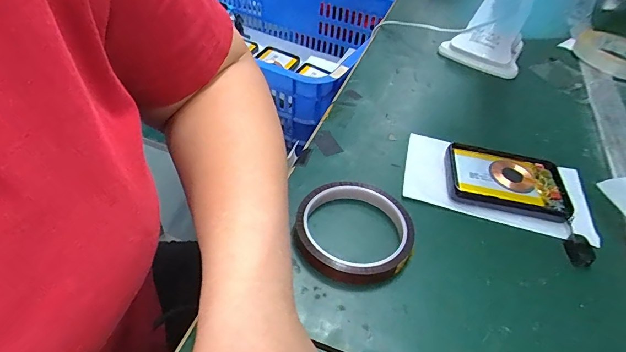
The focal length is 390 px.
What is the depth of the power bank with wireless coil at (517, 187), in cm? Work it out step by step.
Edge pixels: (446, 170), (568, 195)
True size ≈ 11.8 cm
Size in pixels = √((568 - 446)² + (195 - 170)²) = 125 px
Distance = focal length × true size / size in pixels = 390 × 11.8 / 125 = 36.8 cm
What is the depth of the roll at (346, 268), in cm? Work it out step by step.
Edge pixels: (293, 232), (414, 232)
True size ≈ 9.7 cm
Size in pixels = 414 - 293 = 121 px
Distance = focal length × true size / size in pixels = 390 × 9.7 / 121 = 31.3 cm
